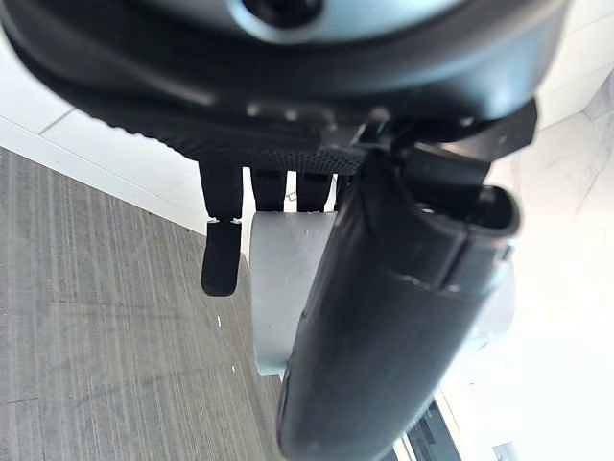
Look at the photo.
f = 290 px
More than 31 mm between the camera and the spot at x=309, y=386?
Yep.
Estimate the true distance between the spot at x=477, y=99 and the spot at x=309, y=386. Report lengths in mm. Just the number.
68
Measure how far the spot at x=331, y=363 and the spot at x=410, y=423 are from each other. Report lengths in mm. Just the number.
26
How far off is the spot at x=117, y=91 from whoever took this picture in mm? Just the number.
46
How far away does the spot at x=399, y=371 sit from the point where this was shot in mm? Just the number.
61
